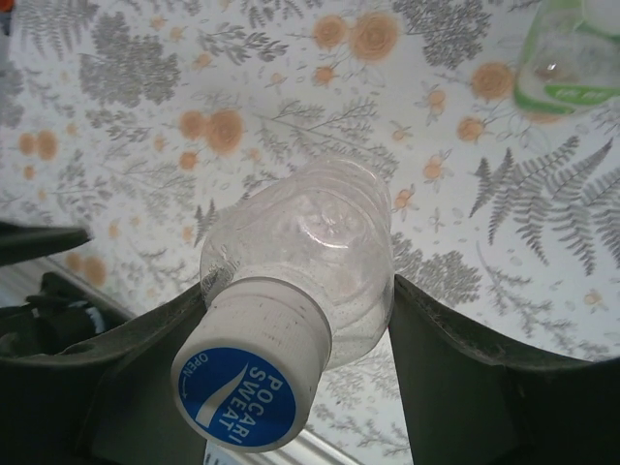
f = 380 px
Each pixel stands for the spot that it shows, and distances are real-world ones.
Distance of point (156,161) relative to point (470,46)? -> 13.4 inches
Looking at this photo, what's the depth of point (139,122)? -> 17.3 inches
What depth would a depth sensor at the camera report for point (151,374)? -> 3.0 inches
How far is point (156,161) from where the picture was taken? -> 17.2 inches
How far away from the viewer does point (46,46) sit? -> 19.1 inches
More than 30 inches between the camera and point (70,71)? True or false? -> false
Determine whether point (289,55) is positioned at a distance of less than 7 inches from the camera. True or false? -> false
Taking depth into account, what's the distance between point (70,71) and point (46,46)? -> 2.1 inches
